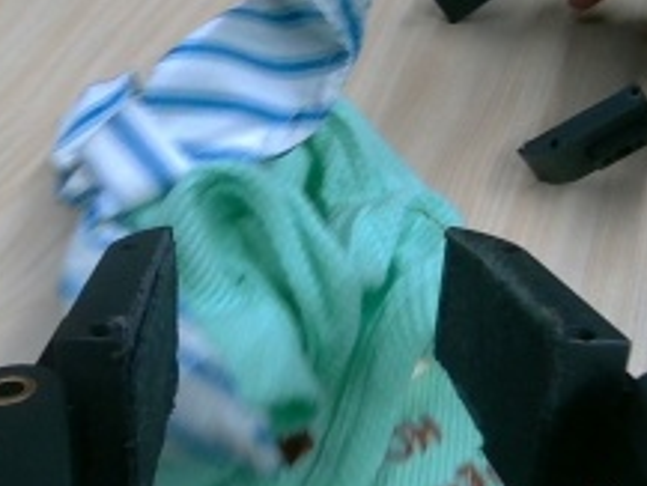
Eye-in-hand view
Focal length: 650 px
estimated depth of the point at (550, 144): 220 millimetres
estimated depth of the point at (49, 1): 260 millimetres
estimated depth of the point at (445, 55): 276 millimetres
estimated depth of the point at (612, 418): 76 millimetres
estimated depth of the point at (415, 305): 175 millimetres
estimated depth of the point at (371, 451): 163 millimetres
